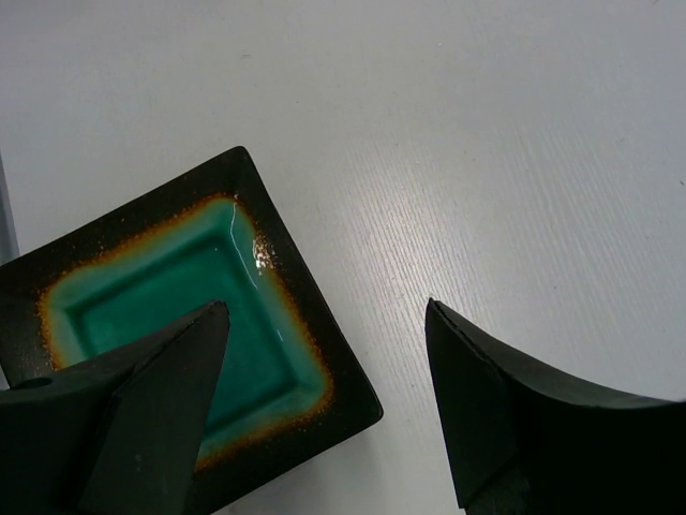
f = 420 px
[request] How far past the fingertips, in the pointing direction, is the plate near <206, 236>? Report lengths in cm. No need to be exact.
[reply] Approx. 12 cm
[request] need to line the fingers up with the plate near <206, 236>, which way, left or right?
[reply] Left
